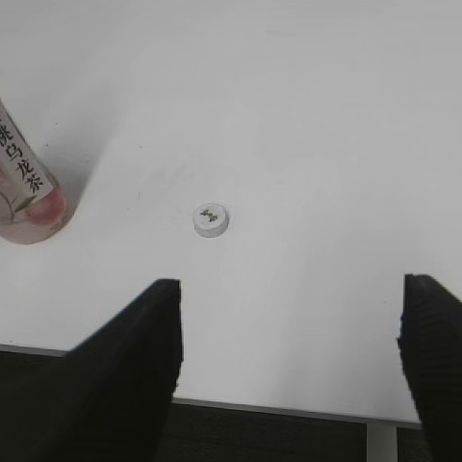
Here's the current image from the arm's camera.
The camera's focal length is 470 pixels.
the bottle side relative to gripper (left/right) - Left
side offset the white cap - 2.7 inches left
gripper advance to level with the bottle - 9.9 inches
